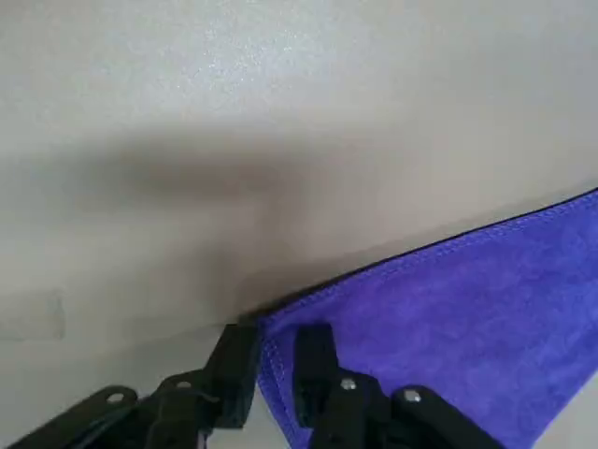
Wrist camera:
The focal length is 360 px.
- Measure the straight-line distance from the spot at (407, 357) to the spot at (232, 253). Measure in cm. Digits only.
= 11.0
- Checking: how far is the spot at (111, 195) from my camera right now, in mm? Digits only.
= 149
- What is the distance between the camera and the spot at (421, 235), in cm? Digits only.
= 17.8
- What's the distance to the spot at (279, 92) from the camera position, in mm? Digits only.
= 149
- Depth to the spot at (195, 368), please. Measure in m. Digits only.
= 0.177
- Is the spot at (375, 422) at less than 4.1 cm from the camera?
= No
